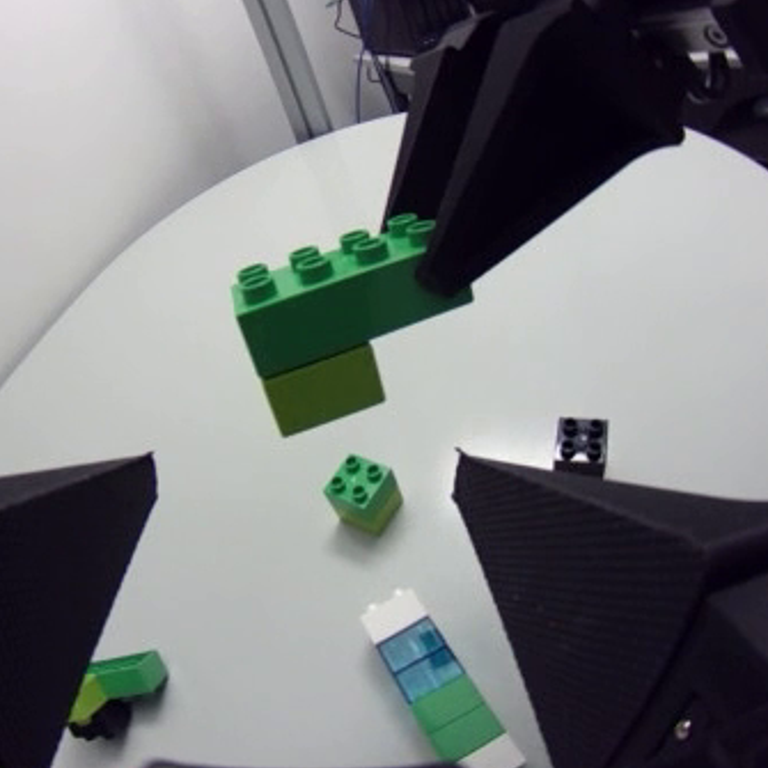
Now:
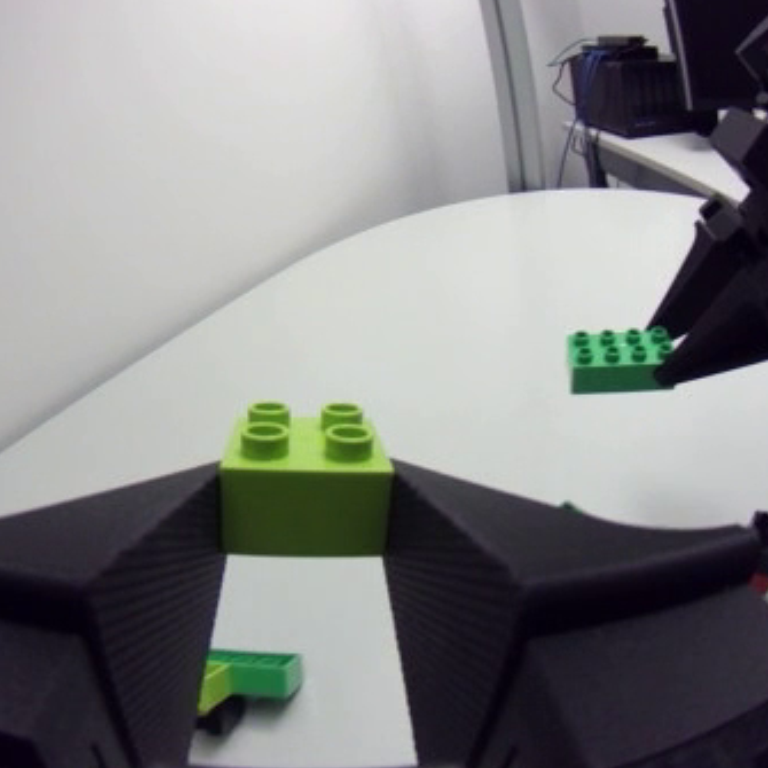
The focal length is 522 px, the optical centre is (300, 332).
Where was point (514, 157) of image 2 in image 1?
[295, 107]
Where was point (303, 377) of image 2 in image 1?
[117, 386]
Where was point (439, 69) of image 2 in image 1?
[209, 40]
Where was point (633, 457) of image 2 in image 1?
[432, 386]
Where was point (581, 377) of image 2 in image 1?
[313, 340]
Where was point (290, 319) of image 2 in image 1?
[100, 331]
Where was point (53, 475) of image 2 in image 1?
out of view
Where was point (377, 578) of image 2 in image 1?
[207, 564]
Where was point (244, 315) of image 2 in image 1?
[61, 338]
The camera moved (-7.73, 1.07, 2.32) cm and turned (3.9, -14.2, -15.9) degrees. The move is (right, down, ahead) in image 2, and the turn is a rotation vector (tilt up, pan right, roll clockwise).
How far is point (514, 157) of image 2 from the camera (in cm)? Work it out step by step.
In image 1: (295, 107)
Lens distortion: too large to triangulate
Estimated depth ≈ 85.3 cm
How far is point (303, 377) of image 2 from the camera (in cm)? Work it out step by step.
In image 1: (117, 386)
Lens distortion: too large to triangulate
Estimated depth ≈ 53.2 cm
